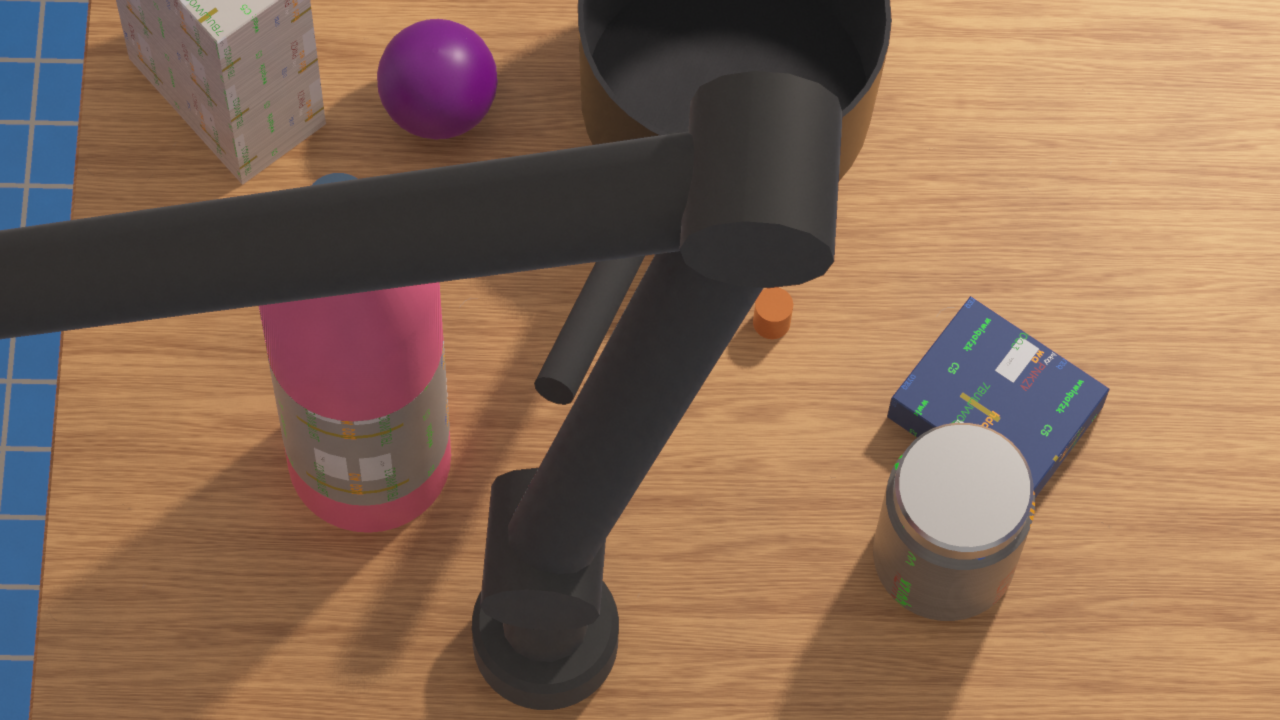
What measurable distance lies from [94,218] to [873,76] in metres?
0.571

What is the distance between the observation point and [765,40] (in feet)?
6.566

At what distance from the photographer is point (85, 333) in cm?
192.4

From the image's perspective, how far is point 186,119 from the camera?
197.1 cm

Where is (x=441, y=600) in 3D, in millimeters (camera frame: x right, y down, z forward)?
(-105, 127, 1867)

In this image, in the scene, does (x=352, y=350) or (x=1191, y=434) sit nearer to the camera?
(x=352, y=350)

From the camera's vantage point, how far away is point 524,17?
200.8 centimetres

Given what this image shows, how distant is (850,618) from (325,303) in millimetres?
377

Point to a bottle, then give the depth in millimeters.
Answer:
(362,401), 1718 millimeters

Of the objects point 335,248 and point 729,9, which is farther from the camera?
point 729,9

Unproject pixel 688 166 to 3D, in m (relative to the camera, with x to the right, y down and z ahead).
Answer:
(0.018, -0.073, 1.332)

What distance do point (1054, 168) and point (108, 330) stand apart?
20.98 inches

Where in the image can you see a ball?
(437,79)

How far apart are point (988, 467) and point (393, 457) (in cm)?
30.2

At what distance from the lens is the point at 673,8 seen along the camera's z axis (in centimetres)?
200.8

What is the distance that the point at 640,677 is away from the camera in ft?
6.079

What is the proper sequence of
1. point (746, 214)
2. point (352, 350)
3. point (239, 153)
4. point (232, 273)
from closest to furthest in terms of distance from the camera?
point (746, 214) → point (232, 273) → point (352, 350) → point (239, 153)

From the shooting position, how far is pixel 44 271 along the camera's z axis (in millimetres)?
1438

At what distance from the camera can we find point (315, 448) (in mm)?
1786
